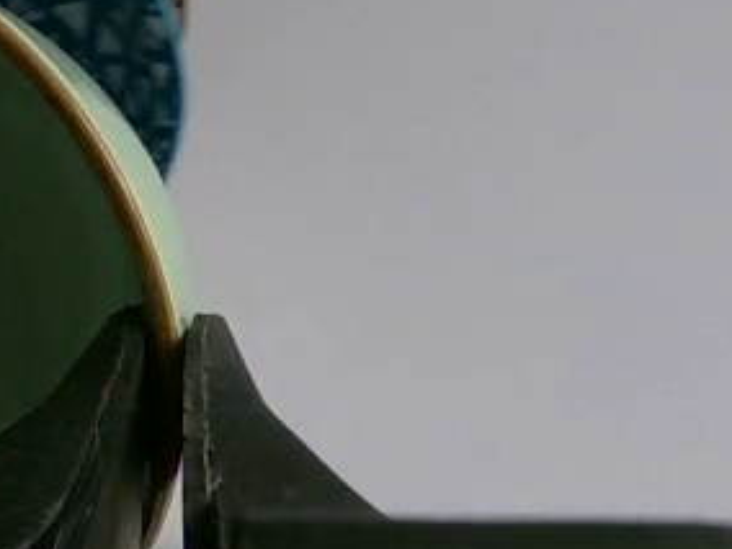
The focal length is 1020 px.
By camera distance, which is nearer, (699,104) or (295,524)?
(295,524)

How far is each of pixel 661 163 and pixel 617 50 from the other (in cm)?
6.2

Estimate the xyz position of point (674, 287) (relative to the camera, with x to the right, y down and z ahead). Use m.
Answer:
(0.141, 0.005, 0.503)

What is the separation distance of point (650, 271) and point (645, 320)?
3.2cm

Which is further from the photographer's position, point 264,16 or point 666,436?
point 666,436

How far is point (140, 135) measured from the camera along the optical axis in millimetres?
216

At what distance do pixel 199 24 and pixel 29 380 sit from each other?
0.243 meters

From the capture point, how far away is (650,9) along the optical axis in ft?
1.315

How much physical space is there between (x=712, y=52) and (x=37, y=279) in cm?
31.9

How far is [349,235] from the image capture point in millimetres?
473

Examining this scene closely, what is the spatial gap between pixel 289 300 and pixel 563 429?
175mm

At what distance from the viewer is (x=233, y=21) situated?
0.393 metres

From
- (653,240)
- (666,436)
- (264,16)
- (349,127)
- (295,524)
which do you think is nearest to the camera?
(295,524)

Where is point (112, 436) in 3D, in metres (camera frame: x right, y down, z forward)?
(-0.024, 0.015, 0.095)

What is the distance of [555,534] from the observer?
0.036 metres

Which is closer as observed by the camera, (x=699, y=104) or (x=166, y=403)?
(x=166, y=403)

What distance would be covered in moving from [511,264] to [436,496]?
187 millimetres

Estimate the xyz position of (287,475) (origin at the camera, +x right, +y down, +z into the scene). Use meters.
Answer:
(-0.007, 0.017, 0.087)

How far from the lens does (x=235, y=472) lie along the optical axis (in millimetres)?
86

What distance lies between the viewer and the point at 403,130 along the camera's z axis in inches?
17.09

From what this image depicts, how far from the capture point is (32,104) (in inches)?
6.25

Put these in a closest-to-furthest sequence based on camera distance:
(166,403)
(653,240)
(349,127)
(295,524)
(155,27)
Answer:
(295,524) < (166,403) < (155,27) < (349,127) < (653,240)

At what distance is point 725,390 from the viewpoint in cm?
55.5
